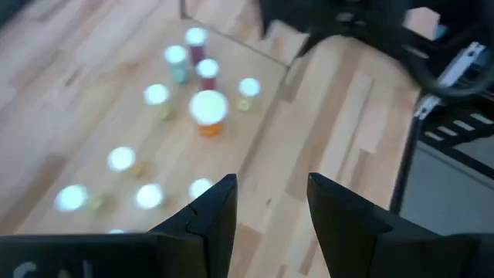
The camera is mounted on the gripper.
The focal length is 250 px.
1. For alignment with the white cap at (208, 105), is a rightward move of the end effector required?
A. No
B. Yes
A
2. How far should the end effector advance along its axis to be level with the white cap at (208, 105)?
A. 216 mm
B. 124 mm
A
